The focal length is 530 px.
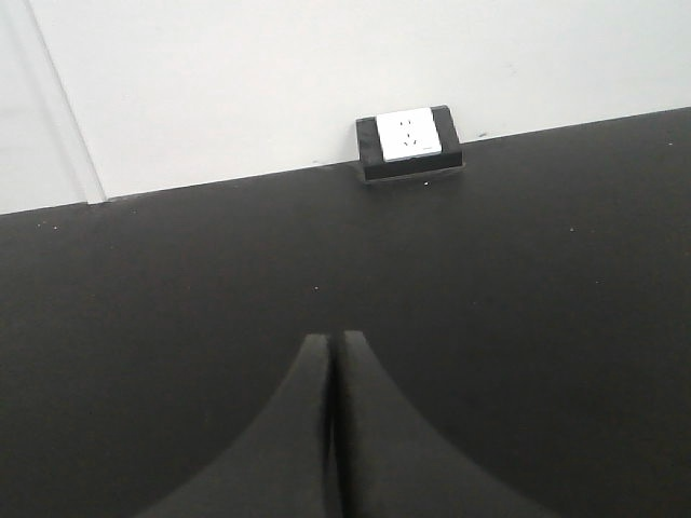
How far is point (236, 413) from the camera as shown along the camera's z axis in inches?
16.96

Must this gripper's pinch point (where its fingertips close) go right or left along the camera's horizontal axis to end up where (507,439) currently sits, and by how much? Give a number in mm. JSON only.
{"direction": "right", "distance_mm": 123}

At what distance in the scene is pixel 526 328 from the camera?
46.7 cm

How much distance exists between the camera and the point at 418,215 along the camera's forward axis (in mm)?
674

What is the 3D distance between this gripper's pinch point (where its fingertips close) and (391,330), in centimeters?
37.7

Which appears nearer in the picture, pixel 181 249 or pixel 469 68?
pixel 181 249

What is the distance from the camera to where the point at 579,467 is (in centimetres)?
34.7

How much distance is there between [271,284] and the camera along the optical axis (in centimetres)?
58.6

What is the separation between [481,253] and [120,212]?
542 mm

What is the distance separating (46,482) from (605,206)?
24.38 inches

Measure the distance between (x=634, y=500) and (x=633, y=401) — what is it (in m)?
0.08

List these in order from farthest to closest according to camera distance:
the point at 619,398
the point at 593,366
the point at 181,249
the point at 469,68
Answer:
the point at 469,68
the point at 181,249
the point at 593,366
the point at 619,398

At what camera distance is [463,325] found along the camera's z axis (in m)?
0.48

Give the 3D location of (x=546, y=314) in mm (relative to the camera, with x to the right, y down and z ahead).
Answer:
(193, 72, 479)

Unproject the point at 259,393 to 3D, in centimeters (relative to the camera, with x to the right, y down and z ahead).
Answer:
(-6.1, 13.3, 44.7)

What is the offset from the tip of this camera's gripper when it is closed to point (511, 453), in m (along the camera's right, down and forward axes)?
(0.122, 0.119, 0.243)

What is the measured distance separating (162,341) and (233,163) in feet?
1.31

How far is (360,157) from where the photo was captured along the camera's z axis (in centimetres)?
79.3

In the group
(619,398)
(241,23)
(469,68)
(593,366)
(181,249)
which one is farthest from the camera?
(469,68)

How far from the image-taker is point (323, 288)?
0.56 m

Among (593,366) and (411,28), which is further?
(411,28)

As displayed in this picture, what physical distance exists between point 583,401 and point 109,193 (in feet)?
2.45

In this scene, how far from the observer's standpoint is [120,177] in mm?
856

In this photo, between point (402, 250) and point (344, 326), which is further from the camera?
point (402, 250)

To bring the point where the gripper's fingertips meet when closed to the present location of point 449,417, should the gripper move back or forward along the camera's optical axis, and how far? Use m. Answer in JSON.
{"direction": "forward", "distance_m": 0.277}

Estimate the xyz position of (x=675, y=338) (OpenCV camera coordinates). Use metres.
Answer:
(0.278, 0.084, 0.432)

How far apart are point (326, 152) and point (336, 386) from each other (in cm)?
77.6
